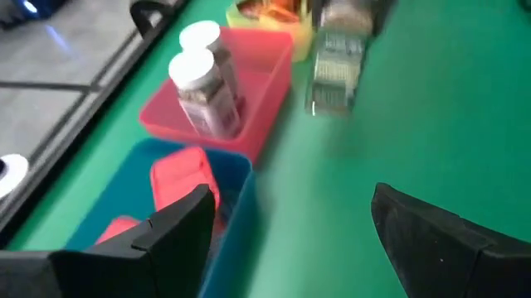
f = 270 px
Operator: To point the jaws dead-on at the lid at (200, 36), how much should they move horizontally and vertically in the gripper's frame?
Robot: The sideways and vertical offset from the gripper's axis to the lid at (200, 36) is 3.3 inches to the left and 2.9 inches up.
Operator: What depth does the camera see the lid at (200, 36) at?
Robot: The lid at (200, 36) sits about 11.5 inches away.
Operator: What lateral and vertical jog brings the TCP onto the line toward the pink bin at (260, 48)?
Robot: Translate 0.9 inches to the left and 2.5 inches up.
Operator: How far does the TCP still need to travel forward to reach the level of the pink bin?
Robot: That'd be 13.2 inches.
